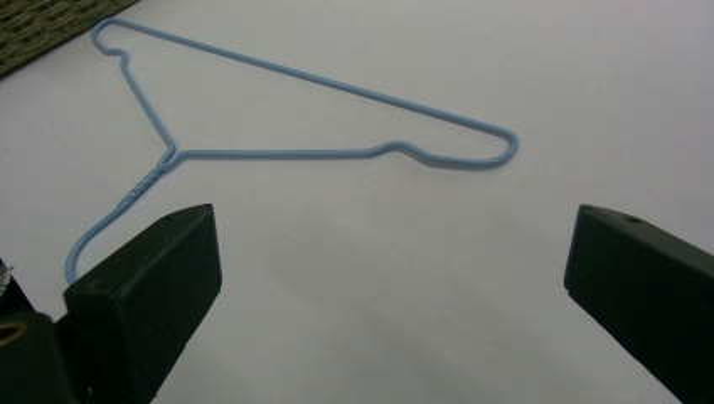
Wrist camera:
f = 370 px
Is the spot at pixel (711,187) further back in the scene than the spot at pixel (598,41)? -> no
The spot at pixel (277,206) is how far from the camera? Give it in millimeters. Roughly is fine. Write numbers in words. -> two hundred sixteen millimetres
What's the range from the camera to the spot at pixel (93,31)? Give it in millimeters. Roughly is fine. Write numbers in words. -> three hundred forty-four millimetres
